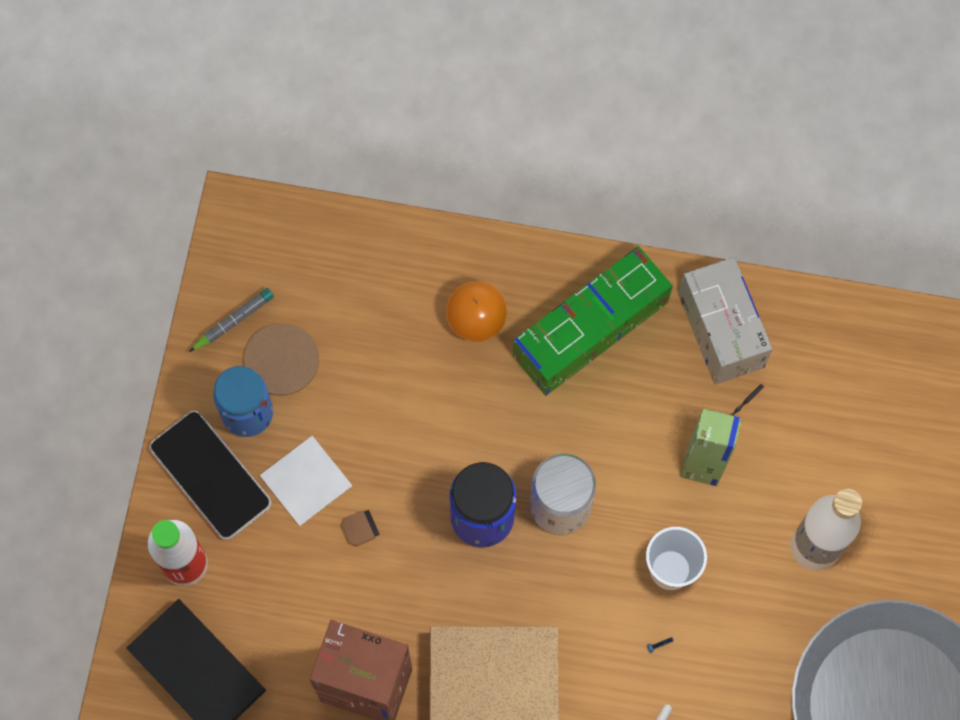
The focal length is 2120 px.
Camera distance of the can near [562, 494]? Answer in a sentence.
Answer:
The camera sees the can near [562, 494] at a depth of 2.44 metres.
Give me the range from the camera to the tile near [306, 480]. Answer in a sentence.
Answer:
In camera coordinates, the tile near [306, 480] has a depth of 2.56 metres.
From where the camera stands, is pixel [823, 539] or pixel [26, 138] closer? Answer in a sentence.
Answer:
Of pixel [823, 539] and pixel [26, 138], the shallower in depth is pixel [823, 539].
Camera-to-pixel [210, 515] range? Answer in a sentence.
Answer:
The depth of pixel [210, 515] is 2.54 metres.
